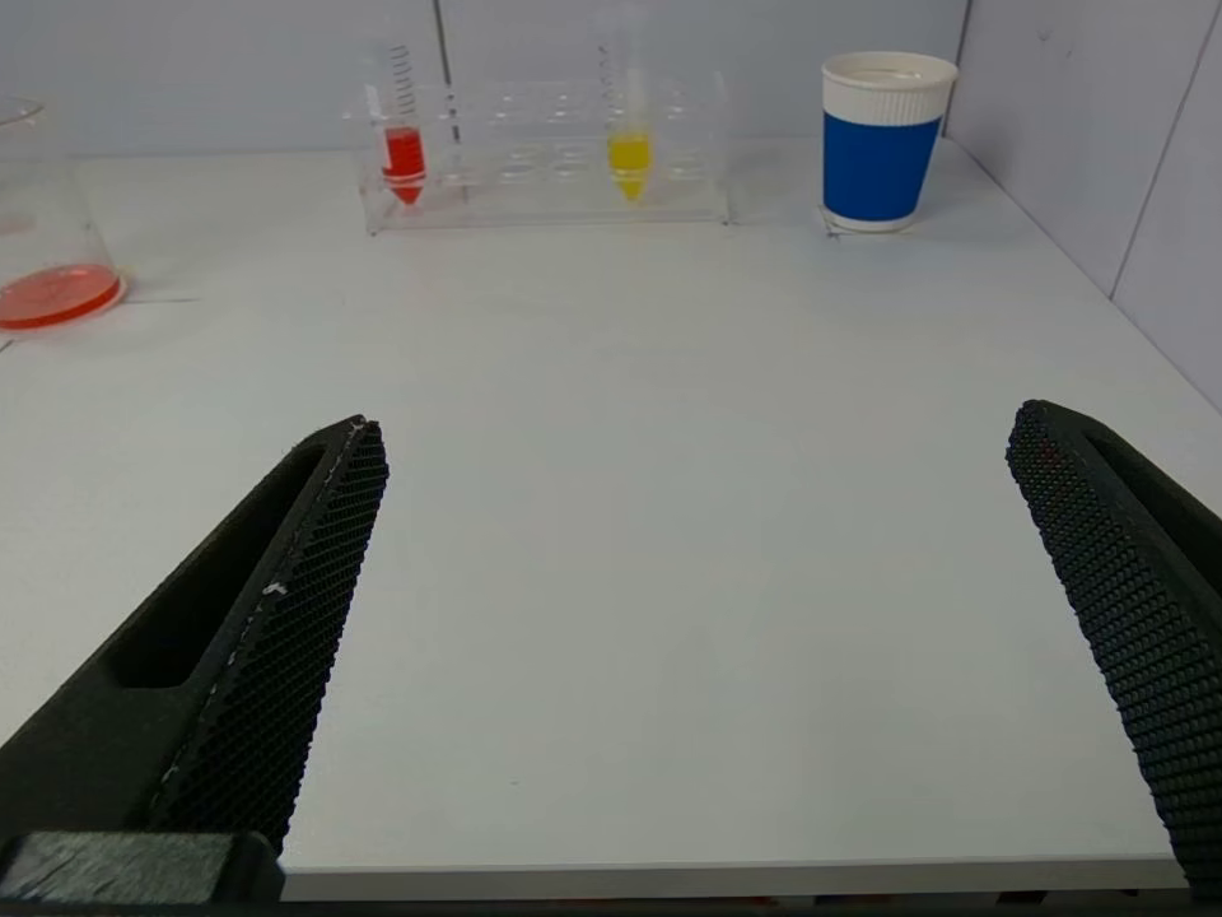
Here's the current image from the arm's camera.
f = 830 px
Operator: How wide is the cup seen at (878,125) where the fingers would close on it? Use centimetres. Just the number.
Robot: 6.4
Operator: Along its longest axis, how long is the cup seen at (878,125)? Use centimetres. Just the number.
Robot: 11.0
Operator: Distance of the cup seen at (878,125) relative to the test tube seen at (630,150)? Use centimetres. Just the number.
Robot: 14.9
